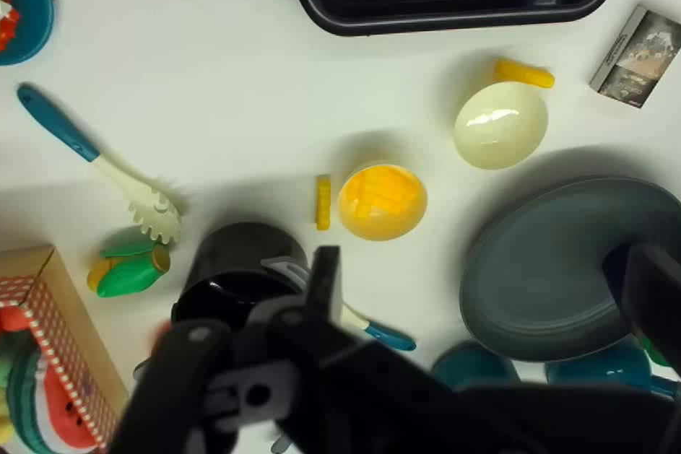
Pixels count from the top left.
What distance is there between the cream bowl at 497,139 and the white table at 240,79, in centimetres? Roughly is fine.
23cm
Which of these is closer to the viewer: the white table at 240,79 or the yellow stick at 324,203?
the white table
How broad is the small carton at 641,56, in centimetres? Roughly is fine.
5cm
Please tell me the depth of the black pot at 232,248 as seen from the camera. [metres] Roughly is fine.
0.45m
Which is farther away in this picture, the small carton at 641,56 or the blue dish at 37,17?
the small carton
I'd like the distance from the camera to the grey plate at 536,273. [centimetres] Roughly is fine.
59cm
